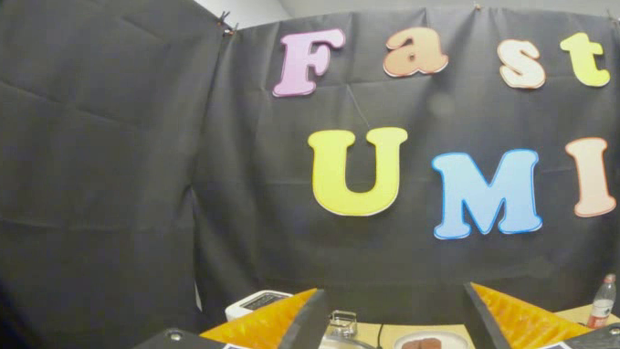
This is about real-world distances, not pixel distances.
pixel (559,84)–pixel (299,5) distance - 242.4 centimeters.
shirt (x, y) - No shirt in this image.
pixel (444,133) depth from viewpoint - 89.1 centimeters.
